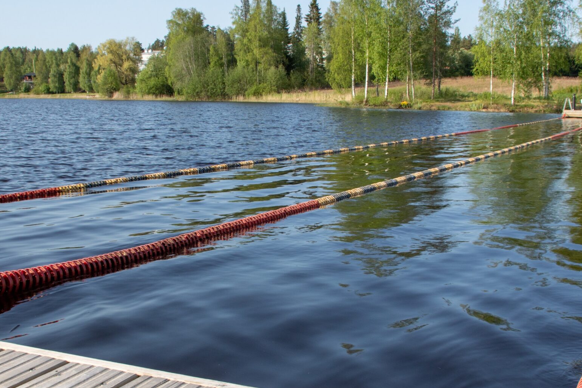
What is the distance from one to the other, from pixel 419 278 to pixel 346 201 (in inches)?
168

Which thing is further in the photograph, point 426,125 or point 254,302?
point 426,125

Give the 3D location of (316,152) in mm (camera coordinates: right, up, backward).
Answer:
(732, 1214, -18124)

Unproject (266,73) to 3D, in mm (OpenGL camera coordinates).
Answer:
(-2850, 13887, -71218)

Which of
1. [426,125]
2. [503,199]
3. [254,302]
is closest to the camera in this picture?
[254,302]

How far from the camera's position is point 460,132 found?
2464cm

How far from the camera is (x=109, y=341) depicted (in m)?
4.43

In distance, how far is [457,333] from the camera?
4.66m

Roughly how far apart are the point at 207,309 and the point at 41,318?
1354 millimetres

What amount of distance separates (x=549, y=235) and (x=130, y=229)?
544cm

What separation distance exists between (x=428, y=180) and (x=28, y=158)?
11.9 metres

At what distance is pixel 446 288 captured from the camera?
224 inches

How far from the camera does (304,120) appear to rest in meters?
36.2

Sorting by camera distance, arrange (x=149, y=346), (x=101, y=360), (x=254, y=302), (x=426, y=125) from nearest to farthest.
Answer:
(x=101, y=360) → (x=149, y=346) → (x=254, y=302) → (x=426, y=125)

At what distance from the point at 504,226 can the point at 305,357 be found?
16.6 ft

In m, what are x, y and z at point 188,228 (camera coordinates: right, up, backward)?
(-1.40, -0.47, -8.31)

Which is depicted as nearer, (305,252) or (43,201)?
(305,252)

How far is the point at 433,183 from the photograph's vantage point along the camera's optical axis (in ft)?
40.4

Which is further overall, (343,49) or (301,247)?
(343,49)

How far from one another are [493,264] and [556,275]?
0.62 metres

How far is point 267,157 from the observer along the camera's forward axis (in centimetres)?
1795

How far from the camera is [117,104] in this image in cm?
7462

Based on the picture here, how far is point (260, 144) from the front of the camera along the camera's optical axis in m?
22.2
